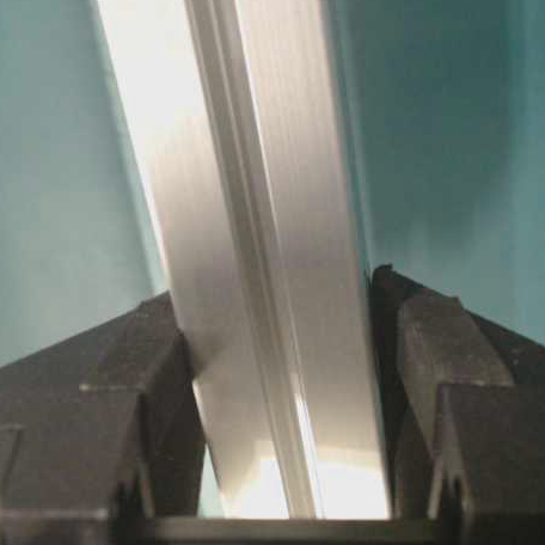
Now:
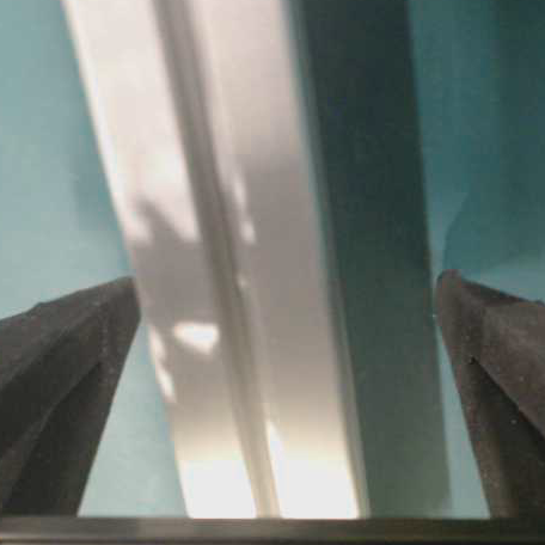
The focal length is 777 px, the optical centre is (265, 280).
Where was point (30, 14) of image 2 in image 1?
out of view
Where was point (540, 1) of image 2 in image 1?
out of view
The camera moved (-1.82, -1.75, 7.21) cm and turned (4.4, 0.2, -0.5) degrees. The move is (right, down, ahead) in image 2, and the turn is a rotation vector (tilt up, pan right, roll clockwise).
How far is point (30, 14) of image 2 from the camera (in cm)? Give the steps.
Match in image 1: out of view, so can't triangulate
Depth by eye: about 15.0 cm
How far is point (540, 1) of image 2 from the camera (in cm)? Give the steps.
Match in image 1: out of view, so can't triangulate
Depth by eye: about 14.5 cm
